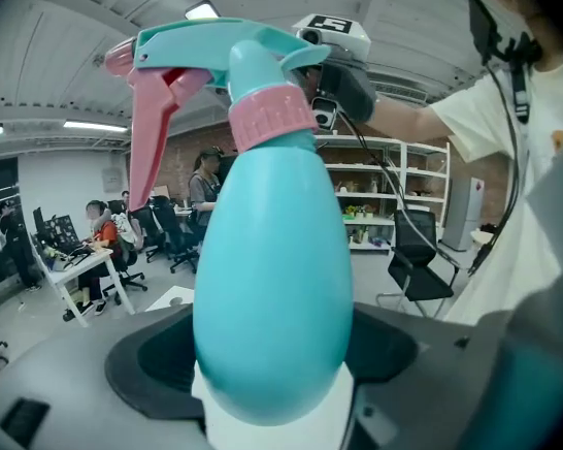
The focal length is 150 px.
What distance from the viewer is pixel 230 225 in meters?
0.06

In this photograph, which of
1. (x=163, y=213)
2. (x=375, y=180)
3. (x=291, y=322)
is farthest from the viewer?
(x=375, y=180)

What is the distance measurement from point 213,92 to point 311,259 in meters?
3.45

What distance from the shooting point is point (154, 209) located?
1.89m

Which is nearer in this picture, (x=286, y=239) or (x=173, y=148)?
(x=286, y=239)

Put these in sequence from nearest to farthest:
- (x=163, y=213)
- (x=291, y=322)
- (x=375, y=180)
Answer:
1. (x=291, y=322)
2. (x=163, y=213)
3. (x=375, y=180)

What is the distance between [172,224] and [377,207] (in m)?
3.69

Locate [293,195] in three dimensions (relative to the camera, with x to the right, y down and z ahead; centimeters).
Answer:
(0.5, -1.2, 6.1)

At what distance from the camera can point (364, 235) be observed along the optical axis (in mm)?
2908

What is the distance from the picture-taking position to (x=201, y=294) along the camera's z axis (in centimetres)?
6.2

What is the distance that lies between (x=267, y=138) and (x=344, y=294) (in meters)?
0.08

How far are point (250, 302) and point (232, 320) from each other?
0.44 inches

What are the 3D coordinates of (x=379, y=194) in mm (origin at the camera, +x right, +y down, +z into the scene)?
(1714, -528, 2475)

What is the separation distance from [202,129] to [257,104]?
14.048ft

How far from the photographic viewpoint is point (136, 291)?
1.63 m

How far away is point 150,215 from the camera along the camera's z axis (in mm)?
2216

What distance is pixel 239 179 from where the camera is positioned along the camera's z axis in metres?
0.07

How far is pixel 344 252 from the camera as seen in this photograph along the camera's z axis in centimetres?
7.1

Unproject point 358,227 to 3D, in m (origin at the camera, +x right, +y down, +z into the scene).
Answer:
(1.534, 0.048, 2.970)

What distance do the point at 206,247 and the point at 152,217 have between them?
314.0 cm

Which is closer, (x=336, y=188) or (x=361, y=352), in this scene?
(x=361, y=352)

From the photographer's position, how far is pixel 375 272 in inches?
87.72

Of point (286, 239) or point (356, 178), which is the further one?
point (356, 178)
